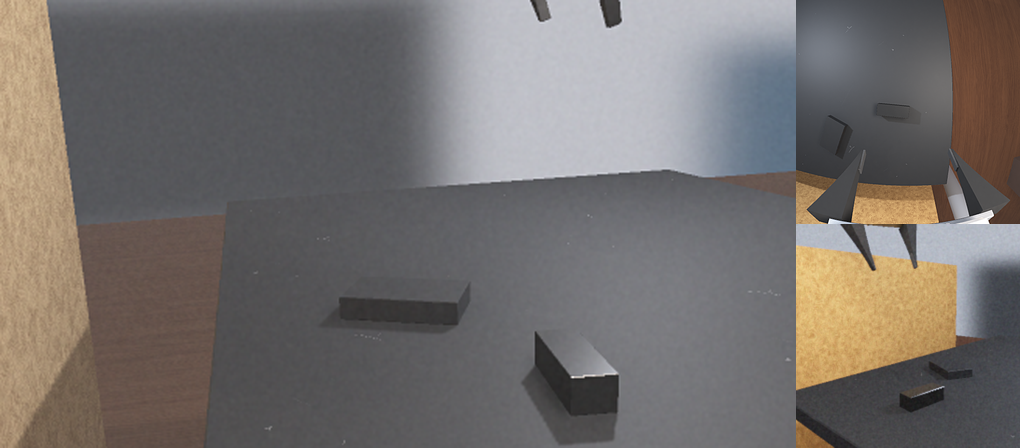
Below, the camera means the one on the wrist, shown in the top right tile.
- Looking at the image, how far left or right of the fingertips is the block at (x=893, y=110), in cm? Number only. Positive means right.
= -2.1
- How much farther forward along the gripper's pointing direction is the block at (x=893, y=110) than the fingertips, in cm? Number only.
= 21.5
